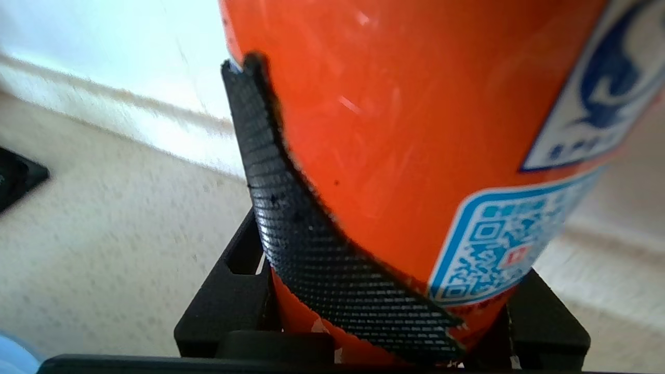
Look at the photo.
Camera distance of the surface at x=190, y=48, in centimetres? 20 cm
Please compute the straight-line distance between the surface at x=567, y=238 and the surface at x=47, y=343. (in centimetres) 29 cm
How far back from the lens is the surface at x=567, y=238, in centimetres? 17 cm
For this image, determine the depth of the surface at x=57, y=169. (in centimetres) 28 cm
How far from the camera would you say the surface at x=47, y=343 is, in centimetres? 19 cm
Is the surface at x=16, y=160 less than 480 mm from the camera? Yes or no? yes
